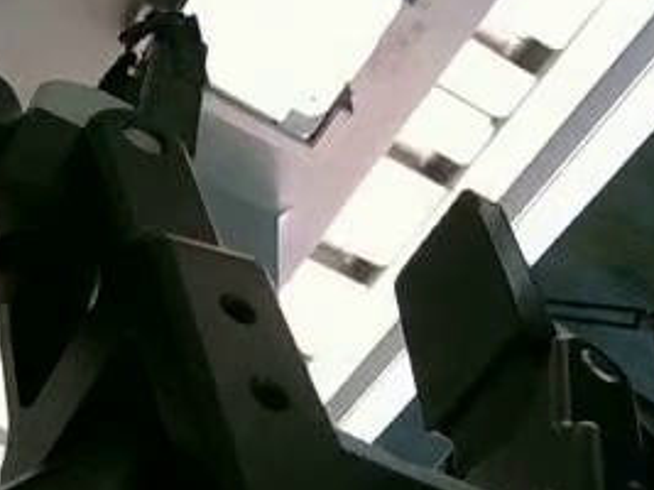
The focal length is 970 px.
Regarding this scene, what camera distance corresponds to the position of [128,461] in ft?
0.254

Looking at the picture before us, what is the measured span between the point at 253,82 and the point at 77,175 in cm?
12.8

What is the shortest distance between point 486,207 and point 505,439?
0.044m

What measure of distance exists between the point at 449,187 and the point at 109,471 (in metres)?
0.212

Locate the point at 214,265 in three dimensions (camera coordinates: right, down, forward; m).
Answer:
(-0.011, 0.002, 0.094)

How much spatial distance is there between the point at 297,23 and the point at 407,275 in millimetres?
86

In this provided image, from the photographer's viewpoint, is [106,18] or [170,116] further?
[106,18]

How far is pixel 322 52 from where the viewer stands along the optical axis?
0.228m

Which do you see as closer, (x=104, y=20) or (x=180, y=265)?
(x=180, y=265)

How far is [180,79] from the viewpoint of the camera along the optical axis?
0.133 metres

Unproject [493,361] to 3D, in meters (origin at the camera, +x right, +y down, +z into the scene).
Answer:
(0.022, 0.016, 0.133)

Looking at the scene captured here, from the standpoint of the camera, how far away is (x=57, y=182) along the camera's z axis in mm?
108

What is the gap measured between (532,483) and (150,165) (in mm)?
54

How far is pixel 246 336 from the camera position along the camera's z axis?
0.087 meters

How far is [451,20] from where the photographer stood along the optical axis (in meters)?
0.241

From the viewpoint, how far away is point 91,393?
9.5cm

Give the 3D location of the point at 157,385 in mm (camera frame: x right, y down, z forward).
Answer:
(-15, 12, 84)

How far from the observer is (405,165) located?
273mm

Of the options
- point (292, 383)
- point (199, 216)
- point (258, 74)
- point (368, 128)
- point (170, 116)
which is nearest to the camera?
point (292, 383)

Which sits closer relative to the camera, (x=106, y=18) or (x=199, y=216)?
(x=199, y=216)

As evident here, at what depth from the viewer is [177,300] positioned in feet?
0.285

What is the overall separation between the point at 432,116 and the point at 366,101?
0.022 meters

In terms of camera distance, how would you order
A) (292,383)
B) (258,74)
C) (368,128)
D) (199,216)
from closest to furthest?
(292,383) < (199,216) < (258,74) < (368,128)
